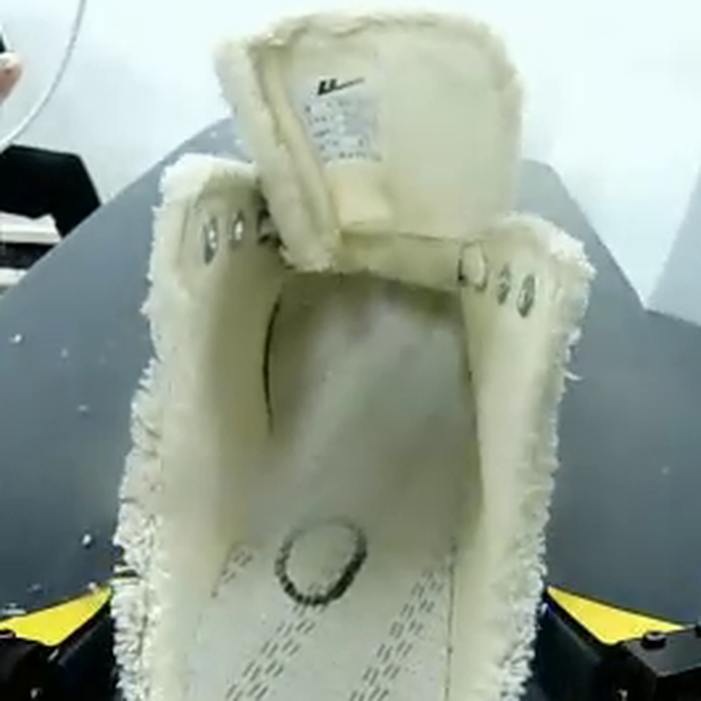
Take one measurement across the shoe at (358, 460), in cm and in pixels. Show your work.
Real size ≈ 8.0 cm
Edge pixels: (136, 430), (551, 486)
Apparent size = sqrt((551 - 136)^2 + (486 - 430)^2) = 419 px
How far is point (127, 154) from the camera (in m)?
1.465
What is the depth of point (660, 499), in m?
0.196
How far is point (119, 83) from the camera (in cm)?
132.2
